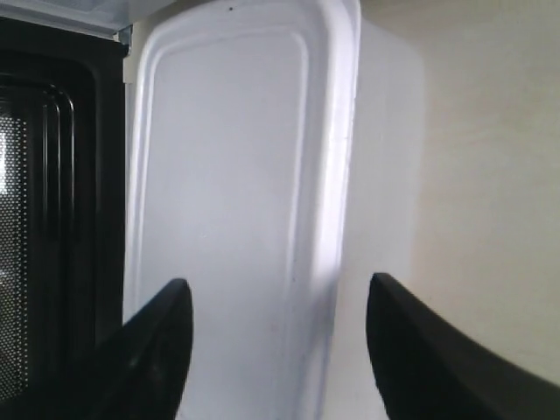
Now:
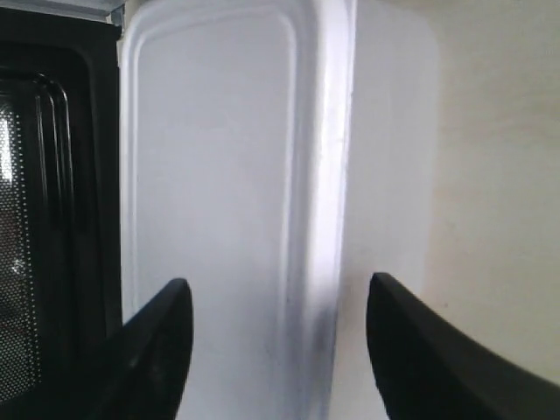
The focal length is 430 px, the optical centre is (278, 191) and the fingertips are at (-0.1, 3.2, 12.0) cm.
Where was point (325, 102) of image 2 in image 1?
[333, 104]
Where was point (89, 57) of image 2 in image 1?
[97, 71]
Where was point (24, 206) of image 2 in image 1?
[25, 215]
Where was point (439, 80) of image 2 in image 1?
[424, 97]
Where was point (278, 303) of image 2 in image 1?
[283, 295]
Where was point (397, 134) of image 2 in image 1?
[388, 143]
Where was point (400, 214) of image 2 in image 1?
[390, 215]
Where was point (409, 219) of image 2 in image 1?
[398, 219]
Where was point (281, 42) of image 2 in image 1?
[294, 57]
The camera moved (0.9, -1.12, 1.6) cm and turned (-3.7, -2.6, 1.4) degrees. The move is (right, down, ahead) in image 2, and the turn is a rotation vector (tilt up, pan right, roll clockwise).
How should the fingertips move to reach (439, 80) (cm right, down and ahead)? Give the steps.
Match in image 1: (424, 97)
Lens distortion: small
Corrected for the turn = (424, 97) rotated by (3.7, 2.6, -1.4) degrees = (446, 62)
Shift in y = 62 - 80 = -18 px
Pixels from centre = 62 - 191 = -129 px
Depth = (focal length * move down - pixels from centre * move ahead) / shift = (430 * (-1.12) - (-129) * 1.6) / (-18) = (-481.6 - (-206.4)) / (-18) = -275.2 / (-18) = 15.3 cm
Right of the camera = (x - centre x) * depth / focal length = (439 - 278) * 15.3 / 430 = 5.7 cm
Down from the camera = (y - centre y) * depth / focal length = (80 - 191) * 15.3 / 430 = -3.9 cm
Offset = (right, down, depth) - fingertips = (5.7, -3.9, 15.3) - (-0.1, 3.2, 12.0) = (5.8, -7.1, 3.3) cm
Would the fingertips close on that exact spot? no
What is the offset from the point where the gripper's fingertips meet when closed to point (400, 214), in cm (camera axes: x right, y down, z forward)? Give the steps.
Match in image 1: (390, 215)
Lens distortion: small
Corrected for the turn = (390, 215) rotated by (3.7, 2.6, -1.4) degrees = (411, 184)
Shift in y = 184 - 214 = -30 px
Pixels from centre = 184 - 191 = -7 px
Depth = (focal length * move down - pixels from centre * move ahead) / shift = (430 * (-1.12) - (-7) * 1.6) / (-30) = (-481.6 - (-11.2)) / (-30) = -470.4 / (-30) = 15.7 cm
Right of the camera = (x - centre x) * depth / focal length = (400 - 278) * 15.7 / 430 = 4.5 cm
Down from the camera = (y - centre y) * depth / focal length = (214 - 191) * 15.7 / 430 = 0.8 cm
Offset = (right, down, depth) - fingertips = (4.5, 0.8, 15.7) - (-0.1, 3.2, 12.0) = (4.6, -2.4, 3.7) cm
Would the fingertips close on that exact spot? no
